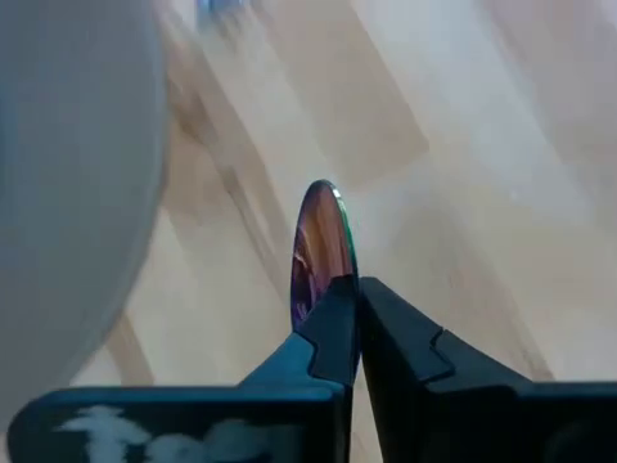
How big is the depth gap between the spot at (122, 331) and the spot at (609, 166)? 5.7 cm farther.
Estimate the distance between the camera and the spot at (100, 192). 23.0 cm, roughly.
Estimate the depth separation of the spot at (293, 130) relative to the spot at (507, 216). Around 2.7 cm deeper.
What's the camera depth reading for the spot at (487, 279)? About 17.9 cm.
